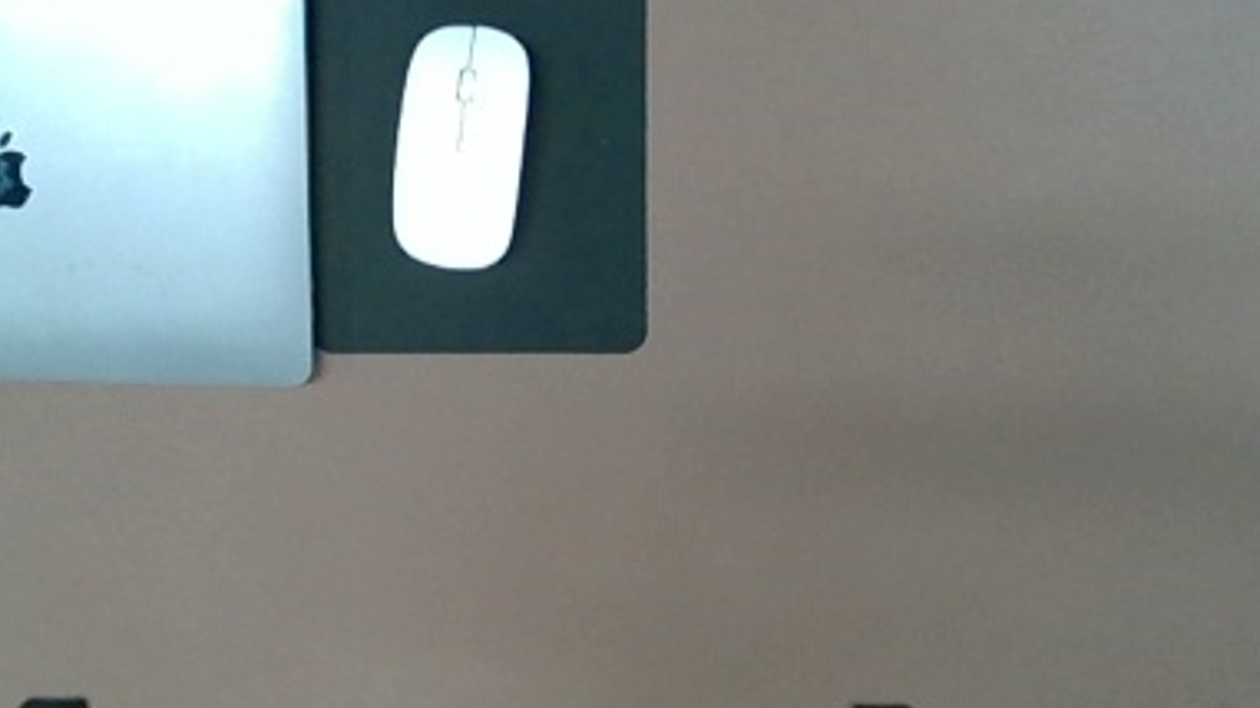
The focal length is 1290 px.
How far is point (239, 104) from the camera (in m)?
0.60
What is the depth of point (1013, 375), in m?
0.61
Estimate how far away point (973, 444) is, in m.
0.62
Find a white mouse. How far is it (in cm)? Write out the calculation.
Pixel: (467, 74)
Endpoints: (446, 269), (473, 26)
Apparent size = √((473 − 446)² + (269 − 26)²) = 244 px
Real size ≈ 11.4 cm
Distance from the camera = focal length × real size ÷ apparent size = 1290 × 11.4 ÷ 244 = 60.3 cm
